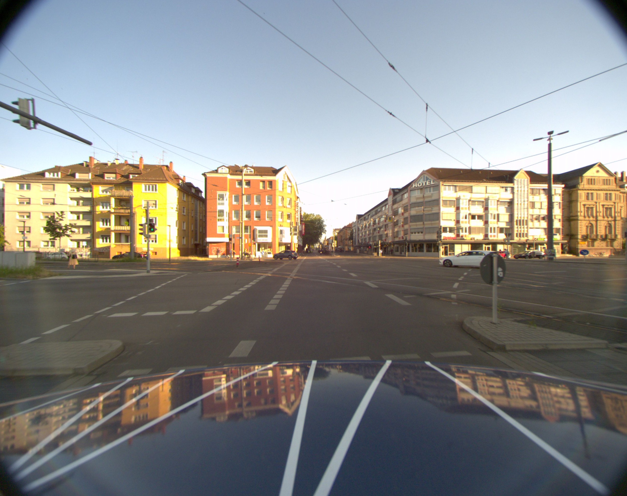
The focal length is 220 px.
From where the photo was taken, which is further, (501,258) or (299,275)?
(501,258)

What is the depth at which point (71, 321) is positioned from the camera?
526 cm

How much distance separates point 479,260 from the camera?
17.1 meters

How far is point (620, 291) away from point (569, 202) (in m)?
67.2

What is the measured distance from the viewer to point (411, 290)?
28.8ft

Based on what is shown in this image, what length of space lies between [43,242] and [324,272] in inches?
2377

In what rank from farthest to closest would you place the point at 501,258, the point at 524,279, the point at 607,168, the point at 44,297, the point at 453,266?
the point at 607,168
the point at 453,266
the point at 501,258
the point at 524,279
the point at 44,297

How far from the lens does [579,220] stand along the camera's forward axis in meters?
51.2

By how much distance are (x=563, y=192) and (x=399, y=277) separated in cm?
6956

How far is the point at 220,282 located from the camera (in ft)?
35.9

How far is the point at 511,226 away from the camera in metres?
49.7

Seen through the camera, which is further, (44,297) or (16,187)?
(16,187)

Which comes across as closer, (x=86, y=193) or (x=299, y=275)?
(x=299, y=275)

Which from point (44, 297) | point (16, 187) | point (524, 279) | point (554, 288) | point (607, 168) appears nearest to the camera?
point (44, 297)

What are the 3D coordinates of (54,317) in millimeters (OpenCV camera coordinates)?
(-6570, 1696, 5554)

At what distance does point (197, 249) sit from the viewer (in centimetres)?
5622

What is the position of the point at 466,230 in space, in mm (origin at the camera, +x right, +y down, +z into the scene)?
(33475, -4470, 48681)

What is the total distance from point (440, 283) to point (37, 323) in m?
13.6

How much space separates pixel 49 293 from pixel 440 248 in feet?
169

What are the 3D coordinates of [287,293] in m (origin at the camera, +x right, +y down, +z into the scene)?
(-1.01, 1.59, 8.08)

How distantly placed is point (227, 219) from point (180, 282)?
3670cm

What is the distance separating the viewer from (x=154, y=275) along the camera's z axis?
13570mm

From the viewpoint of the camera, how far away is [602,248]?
169 ft
